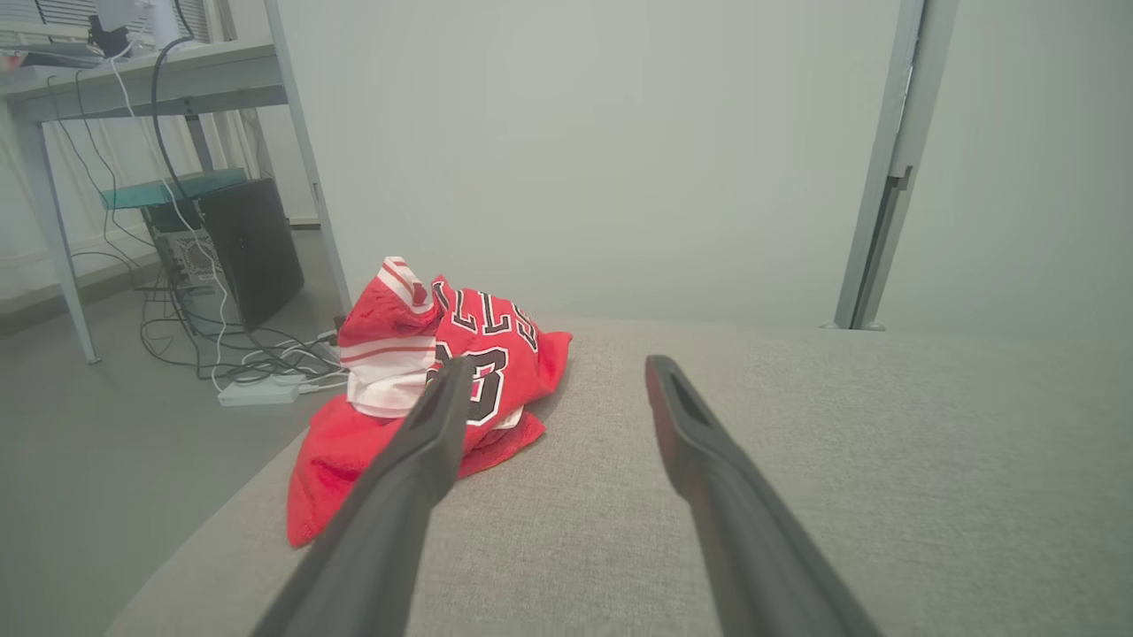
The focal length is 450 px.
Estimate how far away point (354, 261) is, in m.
0.898
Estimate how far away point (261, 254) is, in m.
1.567
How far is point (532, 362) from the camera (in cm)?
33.2
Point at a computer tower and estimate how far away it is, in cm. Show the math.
Pixel: (234, 215)
Edge pixels: (208, 192), (246, 328)
Span in pixels = sqrt((246 - 208)^2 + (328 - 192)^2) = 141 px
True span: about 42.8 cm
Depth = focal length * true span / span in pixels = 450 * 42.8 / 141 = 136.6 cm
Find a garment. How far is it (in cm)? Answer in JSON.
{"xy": [414, 326], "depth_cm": 34.3}
